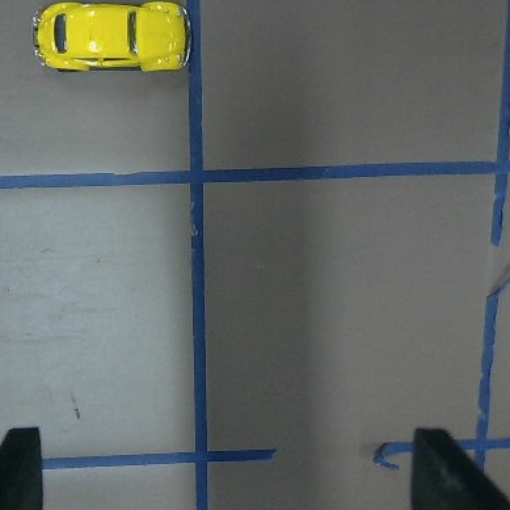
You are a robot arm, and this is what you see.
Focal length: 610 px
Current distance from fingertips to the car near (76, 38)?
A) 34 cm
B) 19 cm
A
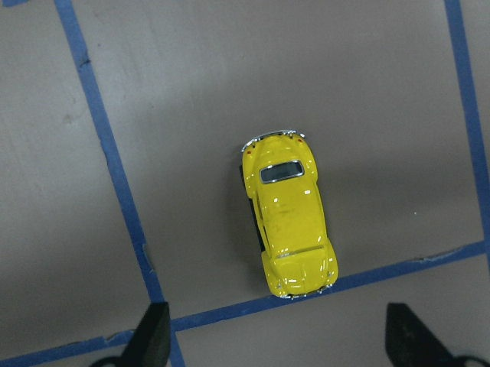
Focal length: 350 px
Current distance from fingertips to the car near (279, 173)?
A) 5 cm
B) 8 cm
C) 12 cm
B
